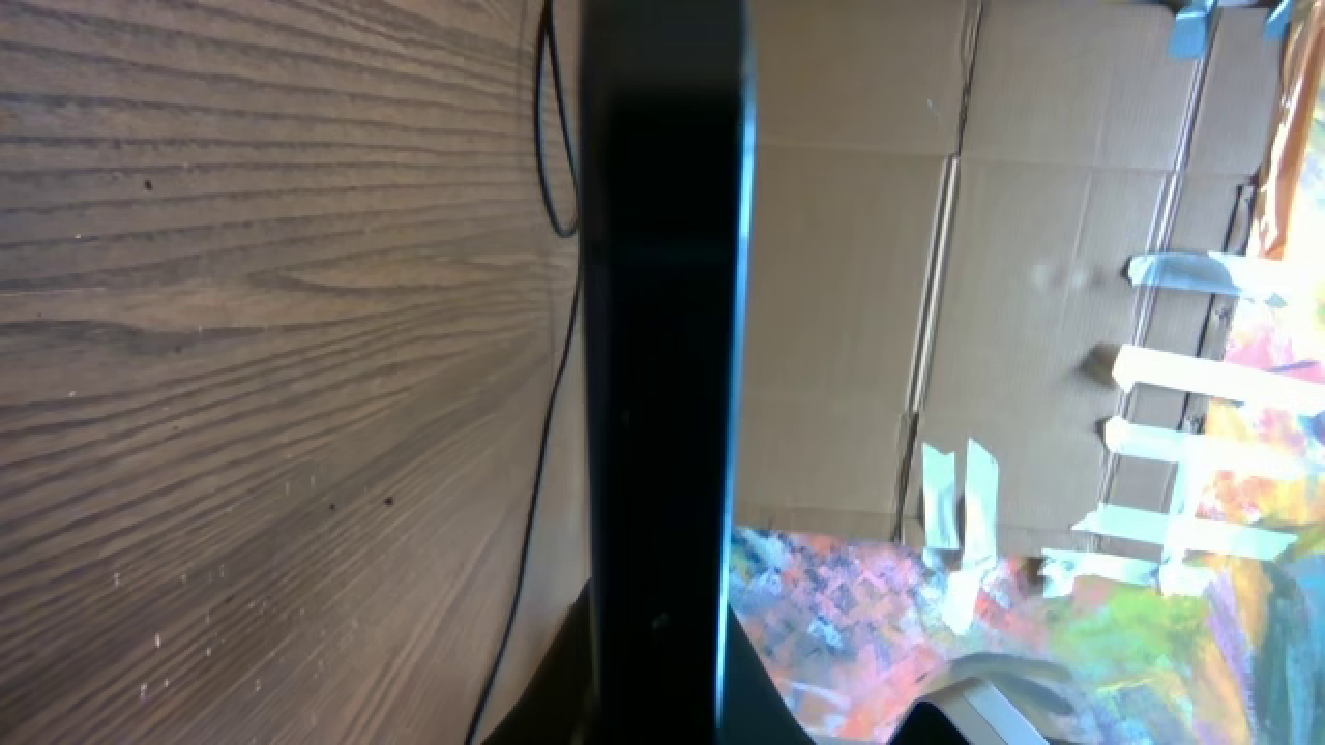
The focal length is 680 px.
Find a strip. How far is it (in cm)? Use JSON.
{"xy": [1114, 520], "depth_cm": 107.6}
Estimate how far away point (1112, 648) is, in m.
1.124
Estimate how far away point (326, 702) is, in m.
0.236
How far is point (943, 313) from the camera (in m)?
1.019
